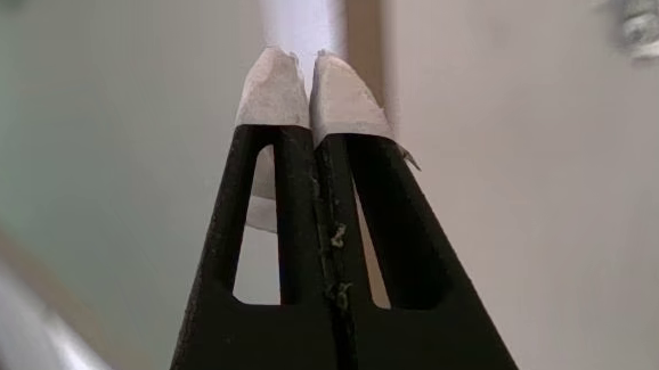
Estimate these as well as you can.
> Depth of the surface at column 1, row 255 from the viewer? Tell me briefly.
63.3 cm, roughly.
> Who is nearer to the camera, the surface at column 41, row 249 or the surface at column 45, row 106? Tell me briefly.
Going with the surface at column 45, row 106.
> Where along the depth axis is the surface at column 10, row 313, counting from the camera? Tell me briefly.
Maybe 88.0 cm.
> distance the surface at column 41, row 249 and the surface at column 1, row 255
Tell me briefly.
Looks like 4.7 cm.
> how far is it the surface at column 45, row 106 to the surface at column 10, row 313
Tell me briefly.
Around 46.3 cm, point to point.
